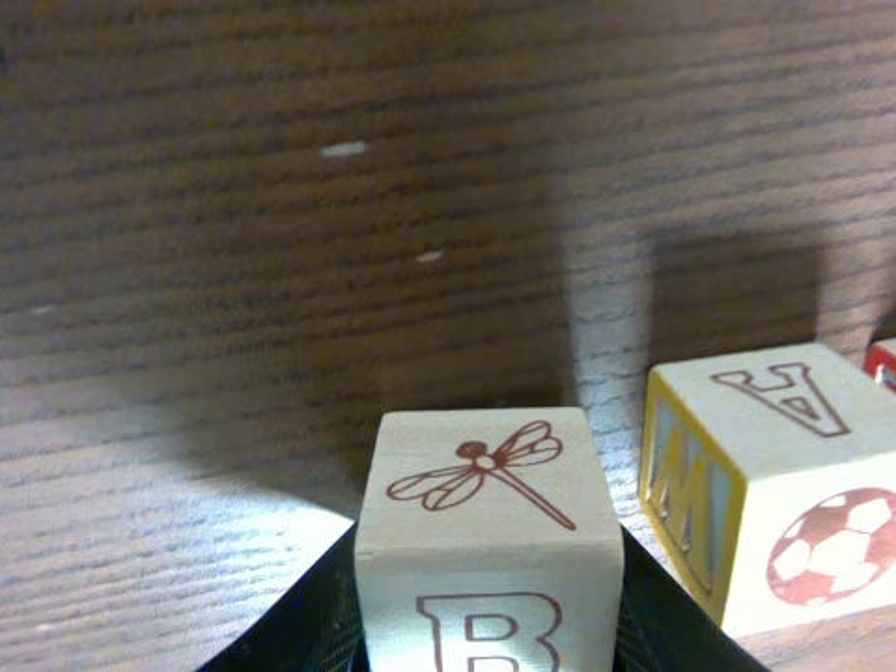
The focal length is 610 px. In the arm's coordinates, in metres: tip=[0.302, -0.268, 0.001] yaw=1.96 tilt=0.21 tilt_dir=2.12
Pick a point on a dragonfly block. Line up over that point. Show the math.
Dragonfly block: pixel (490, 551)
Where the gripper would land: (471, 508)
Offset right in the picture ~ -0.003 m
Offset up in the picture ~ 0.020 m, after correcting for the viewing angle (in raw pixels, the point is below the landing spot)
Picture right, in the arm's axes = (cos(yaw), sin(yaw)) = (cos(1.96), sin(1.96)) = (-0.379, 0.925)
Picture up, in the arm's axes = (-sin(yaw), cos(yaw)) = (-0.925, -0.379)
Move = offset right * picture right + offset up * picture up = -0.003 * (-0.379, 0.925) + 0.020 * (-0.925, -0.379) = (-0.017, -0.010) m
New position = tip + move = (0.302, -0.268) + (-0.017, -0.010) = (0.285, -0.278) m
Length of the move = sqrt((-0.017)**2 + (-0.010)**2) = 0.01972 m
Already lined up (within 0.02 m)? 0.01972 < 0.02, so yes
